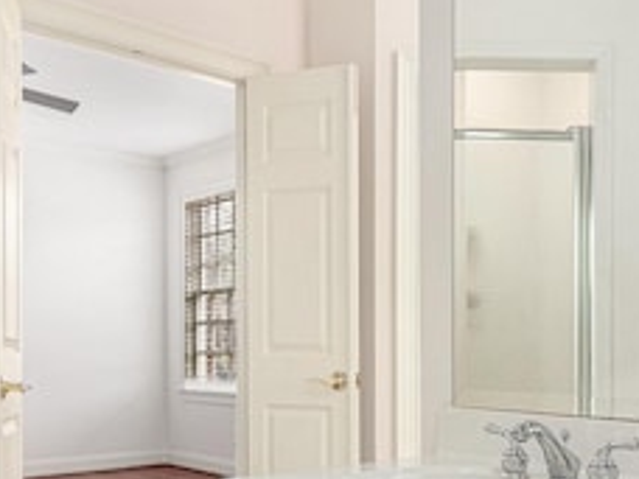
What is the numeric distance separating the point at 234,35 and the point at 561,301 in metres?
2.24

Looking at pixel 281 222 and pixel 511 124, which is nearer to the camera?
pixel 511 124

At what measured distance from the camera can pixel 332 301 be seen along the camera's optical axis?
328 cm

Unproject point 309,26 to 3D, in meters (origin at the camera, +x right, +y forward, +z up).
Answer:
(-0.01, 3.79, 0.88)

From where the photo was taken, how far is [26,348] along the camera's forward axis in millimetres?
7135

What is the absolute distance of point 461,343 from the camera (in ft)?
6.06

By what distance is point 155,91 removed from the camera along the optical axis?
5.99 m

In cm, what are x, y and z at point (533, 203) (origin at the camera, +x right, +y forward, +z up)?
(46, 178, 7)

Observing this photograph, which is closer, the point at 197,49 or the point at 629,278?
the point at 629,278

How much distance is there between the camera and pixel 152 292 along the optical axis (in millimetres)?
7857

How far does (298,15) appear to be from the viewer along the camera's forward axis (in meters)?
3.81

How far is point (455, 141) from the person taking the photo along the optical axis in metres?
1.92

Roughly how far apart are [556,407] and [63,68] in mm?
4618

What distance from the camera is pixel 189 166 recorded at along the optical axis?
305 inches

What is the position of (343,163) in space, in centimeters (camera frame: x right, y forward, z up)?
(11, 333, 27)

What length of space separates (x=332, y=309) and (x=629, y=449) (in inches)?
77.2

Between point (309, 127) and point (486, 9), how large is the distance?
1.58 meters

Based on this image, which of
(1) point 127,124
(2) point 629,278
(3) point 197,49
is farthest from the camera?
(1) point 127,124

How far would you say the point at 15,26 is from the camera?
2.82 metres

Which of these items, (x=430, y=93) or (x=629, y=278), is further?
(x=430, y=93)

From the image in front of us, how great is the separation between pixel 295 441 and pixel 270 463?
0.15 metres

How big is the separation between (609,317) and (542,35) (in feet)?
2.06

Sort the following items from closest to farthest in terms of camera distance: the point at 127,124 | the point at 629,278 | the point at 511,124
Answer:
1. the point at 629,278
2. the point at 511,124
3. the point at 127,124
